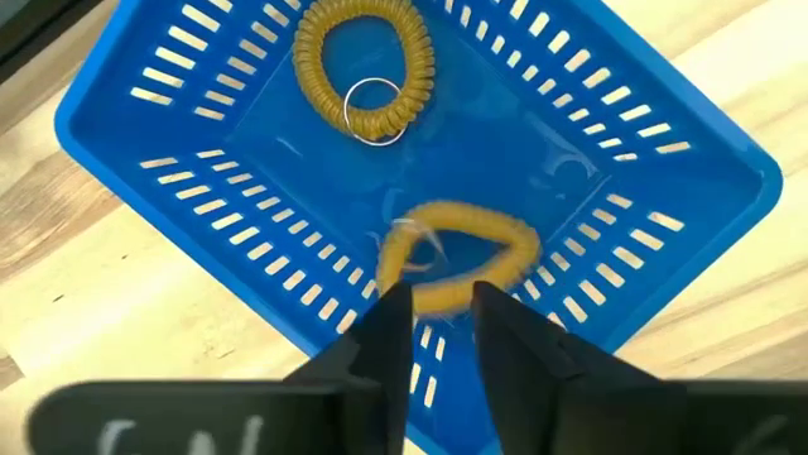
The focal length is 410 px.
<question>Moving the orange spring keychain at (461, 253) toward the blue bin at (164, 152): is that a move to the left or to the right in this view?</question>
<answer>left</answer>
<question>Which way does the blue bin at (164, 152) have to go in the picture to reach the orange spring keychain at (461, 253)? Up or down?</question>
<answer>down</answer>
